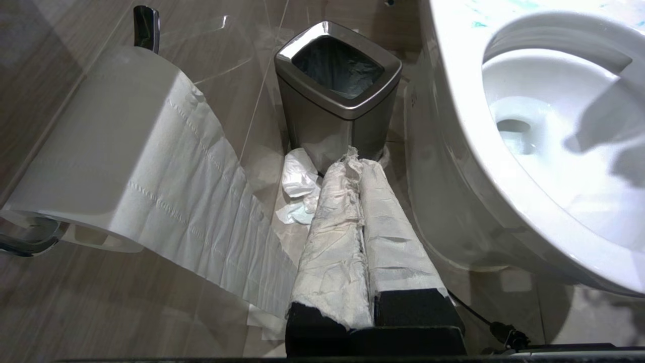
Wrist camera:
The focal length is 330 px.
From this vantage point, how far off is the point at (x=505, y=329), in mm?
555 mm

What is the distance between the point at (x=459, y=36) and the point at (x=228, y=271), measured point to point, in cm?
43.9 cm

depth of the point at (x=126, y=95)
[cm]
16.6 cm

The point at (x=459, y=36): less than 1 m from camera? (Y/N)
Y

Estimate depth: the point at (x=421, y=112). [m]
0.792 m

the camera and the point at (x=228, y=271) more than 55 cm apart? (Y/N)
N

